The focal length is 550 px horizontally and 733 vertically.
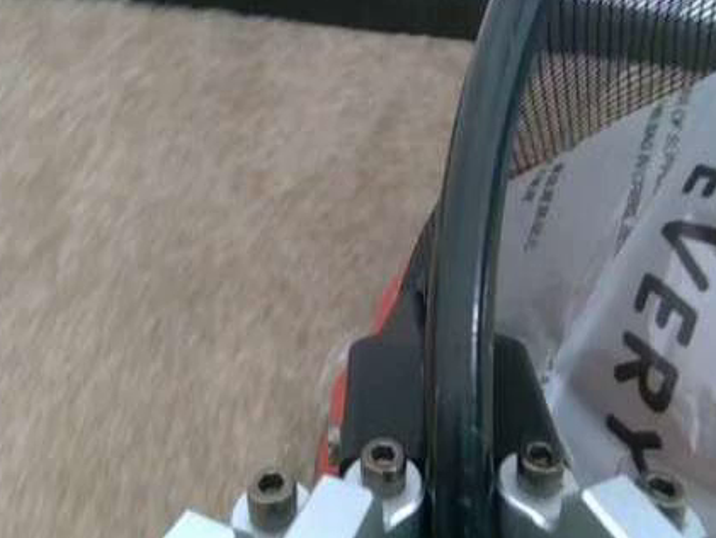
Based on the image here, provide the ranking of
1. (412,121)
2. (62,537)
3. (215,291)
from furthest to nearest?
(412,121)
(215,291)
(62,537)

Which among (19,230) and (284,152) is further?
(284,152)

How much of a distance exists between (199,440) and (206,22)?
0.714 feet

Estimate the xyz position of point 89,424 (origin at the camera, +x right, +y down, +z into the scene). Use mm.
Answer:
(-156, 69, 324)

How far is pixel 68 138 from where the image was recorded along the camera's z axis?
13.99 inches

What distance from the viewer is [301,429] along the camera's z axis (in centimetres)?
36.1

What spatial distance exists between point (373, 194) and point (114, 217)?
0.579 feet

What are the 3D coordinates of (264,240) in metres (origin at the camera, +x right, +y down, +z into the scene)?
(-0.063, -0.014, 0.382)

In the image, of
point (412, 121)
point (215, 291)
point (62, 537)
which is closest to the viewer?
point (62, 537)

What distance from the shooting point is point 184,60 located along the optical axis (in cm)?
39.1

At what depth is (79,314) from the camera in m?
0.34

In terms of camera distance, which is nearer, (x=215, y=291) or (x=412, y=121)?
(x=215, y=291)

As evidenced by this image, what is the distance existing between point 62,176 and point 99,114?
3.8 cm

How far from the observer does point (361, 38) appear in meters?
0.45

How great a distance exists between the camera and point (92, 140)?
36.0 centimetres

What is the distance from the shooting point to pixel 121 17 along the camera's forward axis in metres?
0.38

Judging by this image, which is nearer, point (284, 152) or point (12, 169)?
point (12, 169)

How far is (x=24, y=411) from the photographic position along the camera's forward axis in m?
0.32

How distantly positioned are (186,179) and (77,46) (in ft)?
0.30

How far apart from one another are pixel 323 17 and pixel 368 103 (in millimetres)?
57

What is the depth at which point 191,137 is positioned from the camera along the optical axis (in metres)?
0.38

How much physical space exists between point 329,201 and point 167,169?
11.0 cm

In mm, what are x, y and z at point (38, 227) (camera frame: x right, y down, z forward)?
(-191, -18, 339)
